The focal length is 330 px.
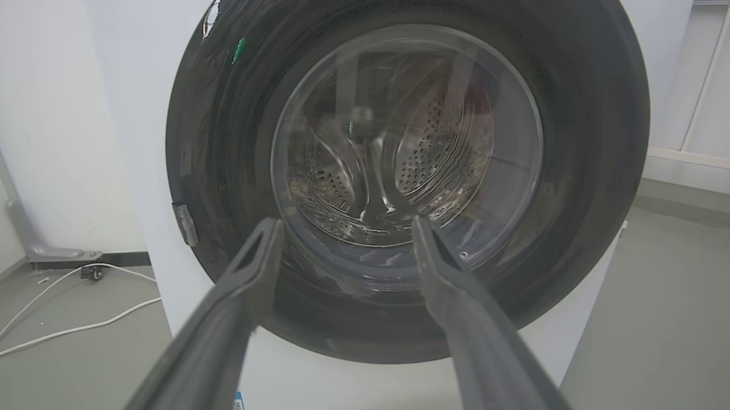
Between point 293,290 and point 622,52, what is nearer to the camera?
point 622,52

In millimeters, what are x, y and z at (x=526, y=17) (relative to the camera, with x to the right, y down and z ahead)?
(142, -166, 294)

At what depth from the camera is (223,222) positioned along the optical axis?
0.345m

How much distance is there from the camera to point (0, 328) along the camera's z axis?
0.766 m

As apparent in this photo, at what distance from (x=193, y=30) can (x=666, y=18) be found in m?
0.475

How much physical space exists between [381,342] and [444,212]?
19.1cm

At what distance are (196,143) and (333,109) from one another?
14.5 cm

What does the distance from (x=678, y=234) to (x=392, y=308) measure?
1.393 meters

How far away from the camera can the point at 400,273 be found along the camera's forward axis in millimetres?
446

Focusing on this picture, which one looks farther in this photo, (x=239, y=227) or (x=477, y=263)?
(x=477, y=263)

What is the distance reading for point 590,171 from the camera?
0.358 meters

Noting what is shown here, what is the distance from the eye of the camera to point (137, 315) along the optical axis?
0.837 meters

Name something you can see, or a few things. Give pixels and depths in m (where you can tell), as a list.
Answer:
- plain white wall (25, 108): 0.800 m
- white cable (44, 338)

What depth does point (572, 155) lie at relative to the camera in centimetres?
35.6

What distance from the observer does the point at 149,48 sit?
295 mm

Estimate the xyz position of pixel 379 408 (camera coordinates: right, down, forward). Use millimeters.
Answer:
(23, 336, 542)

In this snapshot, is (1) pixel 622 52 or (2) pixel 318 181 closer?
(1) pixel 622 52

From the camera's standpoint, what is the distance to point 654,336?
0.786 metres
